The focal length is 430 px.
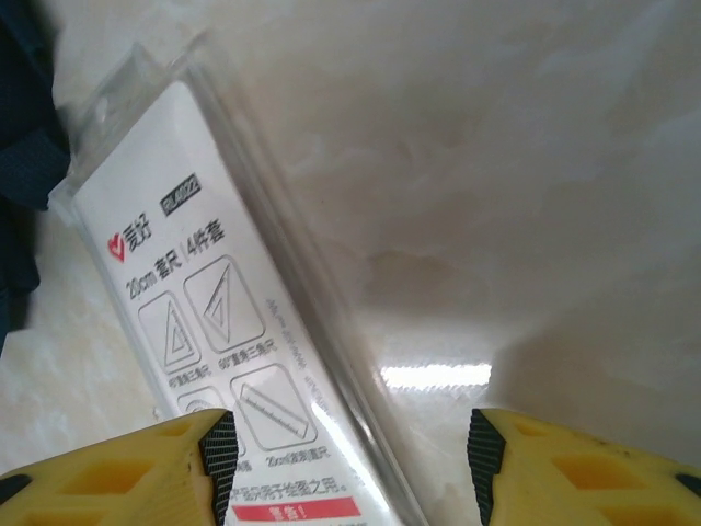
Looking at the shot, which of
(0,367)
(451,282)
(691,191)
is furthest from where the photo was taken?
(0,367)

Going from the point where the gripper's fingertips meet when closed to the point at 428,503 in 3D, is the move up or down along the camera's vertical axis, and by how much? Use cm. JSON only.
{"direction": "down", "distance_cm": 2.9}

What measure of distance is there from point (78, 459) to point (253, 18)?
9.9 centimetres

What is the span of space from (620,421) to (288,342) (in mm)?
81

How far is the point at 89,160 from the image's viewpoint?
145mm

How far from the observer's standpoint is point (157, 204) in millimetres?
135

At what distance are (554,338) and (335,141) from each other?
0.065 m

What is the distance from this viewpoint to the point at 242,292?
126mm

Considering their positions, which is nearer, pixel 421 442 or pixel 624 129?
pixel 624 129

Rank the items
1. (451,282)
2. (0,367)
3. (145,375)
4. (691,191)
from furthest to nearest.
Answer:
(0,367), (145,375), (451,282), (691,191)

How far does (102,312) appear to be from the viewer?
167 mm

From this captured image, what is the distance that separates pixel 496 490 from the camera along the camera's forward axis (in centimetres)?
7.8

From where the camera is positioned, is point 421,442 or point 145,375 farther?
point 145,375

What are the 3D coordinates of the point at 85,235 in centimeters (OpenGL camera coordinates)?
(-9.8, 1.2, -15.8)

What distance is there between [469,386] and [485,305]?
2.1 cm

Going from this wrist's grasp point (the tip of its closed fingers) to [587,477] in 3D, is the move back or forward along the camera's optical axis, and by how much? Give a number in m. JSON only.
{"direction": "back", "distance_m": 0.022}

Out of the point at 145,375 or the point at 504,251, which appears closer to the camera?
the point at 504,251

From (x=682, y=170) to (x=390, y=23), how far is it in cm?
6.1

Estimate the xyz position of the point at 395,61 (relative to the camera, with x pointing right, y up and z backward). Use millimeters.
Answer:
(9, 43, -90)

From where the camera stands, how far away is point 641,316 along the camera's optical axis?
8.1 cm

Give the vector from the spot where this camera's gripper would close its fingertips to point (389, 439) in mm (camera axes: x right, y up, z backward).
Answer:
(10, -12, -25)

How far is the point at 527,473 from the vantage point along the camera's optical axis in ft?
0.215

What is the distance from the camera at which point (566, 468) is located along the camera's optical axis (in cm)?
7.0

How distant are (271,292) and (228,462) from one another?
47mm

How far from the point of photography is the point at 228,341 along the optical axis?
13.2 centimetres

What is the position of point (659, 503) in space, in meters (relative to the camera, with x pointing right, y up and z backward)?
(0.041, -0.031, -0.057)

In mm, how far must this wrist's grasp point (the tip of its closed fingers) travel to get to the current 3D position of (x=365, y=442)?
30
